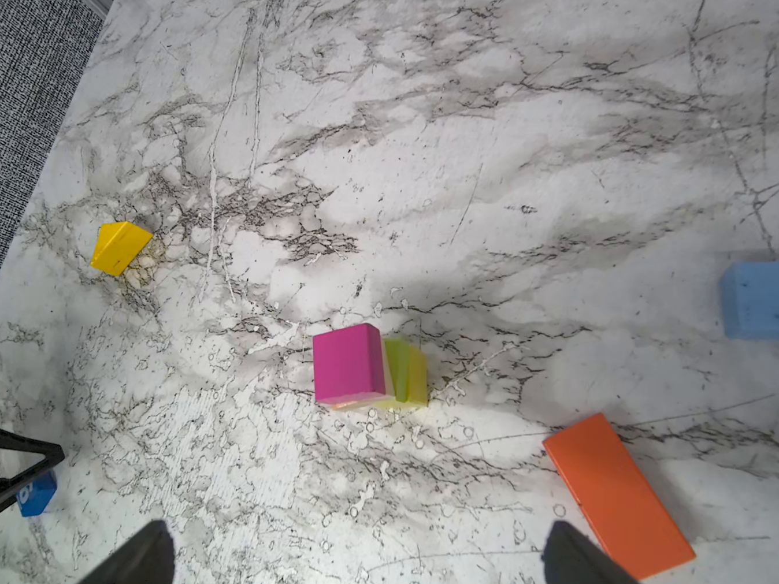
> Which way, left or right, would I slide the gripper in a photo edit to move it toward the yellow wedge?
left
> Cutting a taut straight cable from the camera to each object, which object, the magenta cube at x=346, y=362 or the yellow wedge, gets the shorter cable?
the magenta cube
> Compared with the yellow wedge, does the magenta cube at x=346, y=362 have more room between it and the photo's bottom edge?
no
> Is there more horizontal room between the yellow wedge and the right edge of the photo than between it and the left edge?
yes
> Using a depth slice that isolates whichever of the yellow wedge and the magenta cube at x=346, y=362 is nearer, would the slice exclude the magenta cube at x=346, y=362?
no
